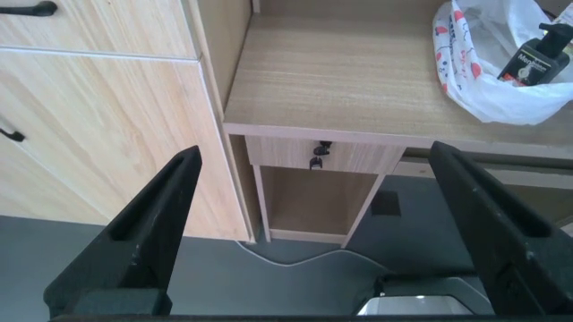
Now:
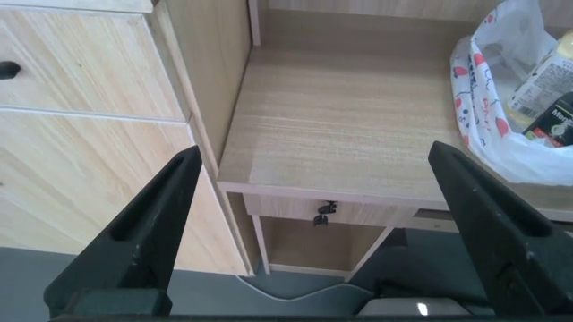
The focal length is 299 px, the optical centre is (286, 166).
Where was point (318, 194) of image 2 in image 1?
[313, 133]
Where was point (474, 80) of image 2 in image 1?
[453, 35]
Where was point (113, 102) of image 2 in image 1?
[134, 40]
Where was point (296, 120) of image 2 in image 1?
[293, 73]
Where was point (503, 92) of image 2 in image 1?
[481, 49]
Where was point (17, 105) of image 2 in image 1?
[49, 48]
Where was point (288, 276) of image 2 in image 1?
[288, 244]
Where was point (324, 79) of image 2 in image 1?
[318, 40]
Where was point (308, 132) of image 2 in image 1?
[304, 83]
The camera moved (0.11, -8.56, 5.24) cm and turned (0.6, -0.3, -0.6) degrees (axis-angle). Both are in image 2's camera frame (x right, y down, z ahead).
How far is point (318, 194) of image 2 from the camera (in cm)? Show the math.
Match in image 1: (313, 133)
Lens distortion: small
Without the rotation = (313, 133) rotated by (-0.6, 0.3, 0.6) degrees = (315, 136)
Parallax in y = 136 - 194 = -58 px
Pixels from centre = 136 - 166 = -30 px
Depth = (focal length × move down - pixels from centre × move ahead) / parallax = (299 × (-8.56) - (-30) × 5.24) / (-58) = (-2559.44 - (-157.2)) / (-58) = -2402.24 / (-58) = 41.4 cm
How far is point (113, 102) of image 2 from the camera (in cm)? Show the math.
Match in image 1: (134, 40)
Lens distortion: small
Without the rotation = (134, 40) rotated by (-0.6, 0.3, 0.6) degrees = (138, 42)
Parallax in y = 42 - 102 = -60 px
Pixels from centre = 42 - 166 = -124 px
Depth = (focal length × move down - pixels from centre × move ahead) / parallax = (299 × (-8.56) - (-124) × 5.24) / (-60) = (-2559.44 - (-649.76)) / (-60) = -1909.68 / (-60) = 31.8 cm
